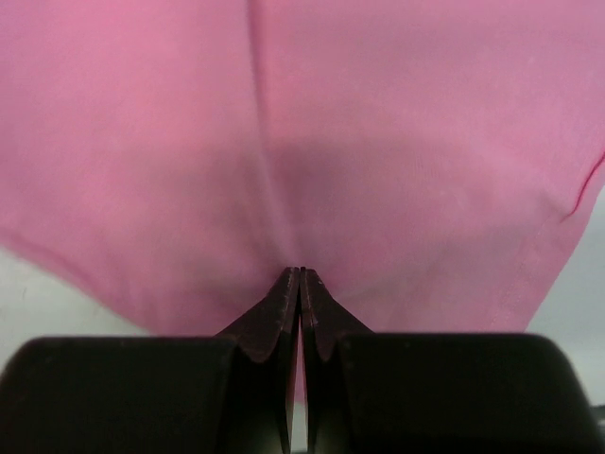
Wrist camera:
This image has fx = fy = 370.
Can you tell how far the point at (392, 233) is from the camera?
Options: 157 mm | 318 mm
157 mm

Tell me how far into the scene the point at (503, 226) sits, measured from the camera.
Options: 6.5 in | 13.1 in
6.5 in

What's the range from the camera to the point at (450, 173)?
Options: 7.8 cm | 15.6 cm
15.6 cm

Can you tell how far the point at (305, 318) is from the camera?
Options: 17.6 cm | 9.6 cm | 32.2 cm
9.6 cm

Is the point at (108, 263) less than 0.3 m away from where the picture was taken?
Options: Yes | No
Yes

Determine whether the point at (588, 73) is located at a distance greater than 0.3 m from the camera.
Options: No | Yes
No

